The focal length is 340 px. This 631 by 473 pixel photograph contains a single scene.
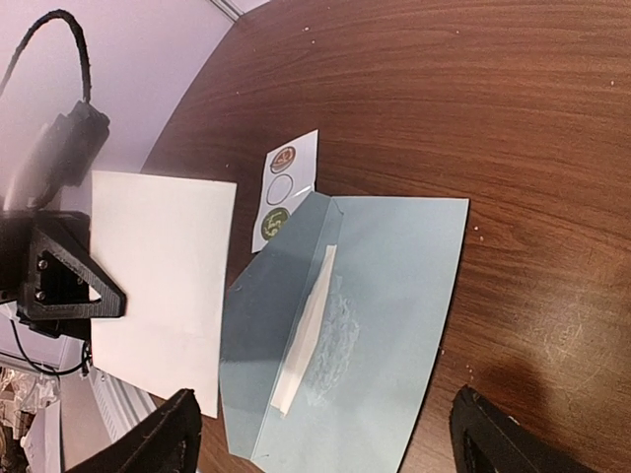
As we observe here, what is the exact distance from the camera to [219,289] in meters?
0.159

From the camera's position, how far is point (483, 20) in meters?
0.238

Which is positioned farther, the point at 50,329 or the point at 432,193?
the point at 50,329

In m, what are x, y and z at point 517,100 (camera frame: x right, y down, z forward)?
(0.139, -0.095, 0.196)

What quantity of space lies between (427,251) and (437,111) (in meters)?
0.113

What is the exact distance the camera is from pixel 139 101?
0.641m

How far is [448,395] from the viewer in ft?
0.522

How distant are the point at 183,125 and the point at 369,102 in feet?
1.365

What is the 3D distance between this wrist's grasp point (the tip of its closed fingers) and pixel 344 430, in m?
0.113

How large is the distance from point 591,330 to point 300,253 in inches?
7.67

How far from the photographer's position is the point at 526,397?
0.439ft

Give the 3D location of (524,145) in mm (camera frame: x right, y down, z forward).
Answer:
(131, -57, 183)

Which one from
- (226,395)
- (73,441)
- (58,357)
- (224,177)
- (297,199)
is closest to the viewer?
(226,395)

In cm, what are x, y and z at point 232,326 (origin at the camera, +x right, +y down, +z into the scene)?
(-6.0, 6.3, 21.9)

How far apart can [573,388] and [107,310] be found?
255 mm

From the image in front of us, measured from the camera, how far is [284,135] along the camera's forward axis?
0.342 m

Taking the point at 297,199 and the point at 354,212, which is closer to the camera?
the point at 354,212

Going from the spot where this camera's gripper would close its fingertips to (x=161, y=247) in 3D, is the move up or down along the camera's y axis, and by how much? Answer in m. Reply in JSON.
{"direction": "up", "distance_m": 0.047}

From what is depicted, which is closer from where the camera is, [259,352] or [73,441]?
[259,352]

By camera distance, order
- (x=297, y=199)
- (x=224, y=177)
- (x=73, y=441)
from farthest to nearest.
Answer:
(x=73, y=441) > (x=224, y=177) > (x=297, y=199)

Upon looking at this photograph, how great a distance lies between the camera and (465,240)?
0.187m

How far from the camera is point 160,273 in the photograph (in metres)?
0.163

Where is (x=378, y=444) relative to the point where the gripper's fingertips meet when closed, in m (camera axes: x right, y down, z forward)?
(0.032, 0.068, 0.074)

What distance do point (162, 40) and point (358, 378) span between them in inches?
31.60

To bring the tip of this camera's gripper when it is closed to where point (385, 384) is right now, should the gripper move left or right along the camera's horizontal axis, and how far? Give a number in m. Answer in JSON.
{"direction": "right", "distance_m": 0.036}

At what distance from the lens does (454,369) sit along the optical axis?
16.3 centimetres

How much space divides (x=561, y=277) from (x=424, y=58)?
22.0 centimetres
